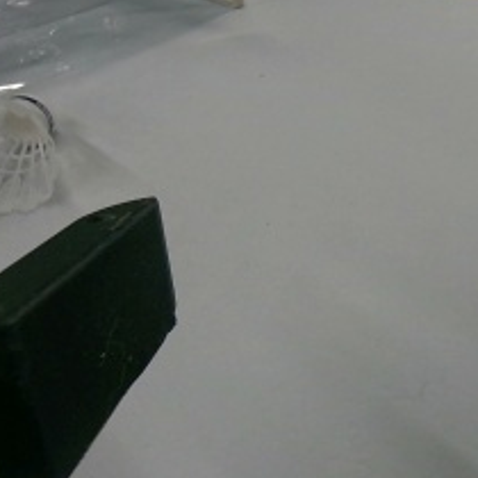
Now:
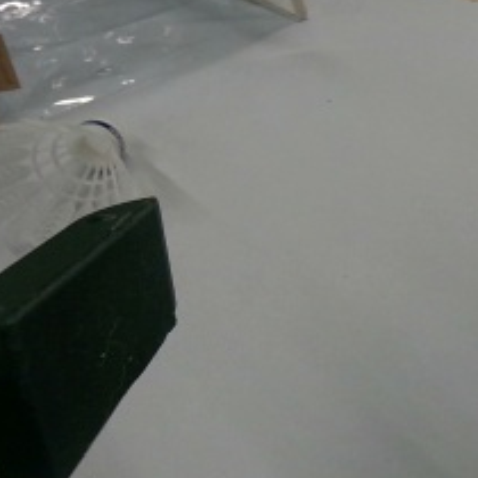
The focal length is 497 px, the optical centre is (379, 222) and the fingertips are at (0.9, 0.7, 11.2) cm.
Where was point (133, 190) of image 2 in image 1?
[62, 163]
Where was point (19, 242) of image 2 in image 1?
out of view
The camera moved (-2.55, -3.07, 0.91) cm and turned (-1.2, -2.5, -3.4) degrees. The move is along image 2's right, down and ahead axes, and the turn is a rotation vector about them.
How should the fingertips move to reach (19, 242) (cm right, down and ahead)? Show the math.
In image 1: out of view, so can't triangulate
Depth ≈ 23.3 cm
Right of the camera ≈ -17.1 cm
Down from the camera ≈ 0.9 cm
From the fingertips = (right, down, depth) − fingertips = (-17.1, 0.9, 23.3) − (0.9, 0.7, 11.2) = (-18.0, 0.2, 12.1) cm
Is that point where the fingertips would close? no
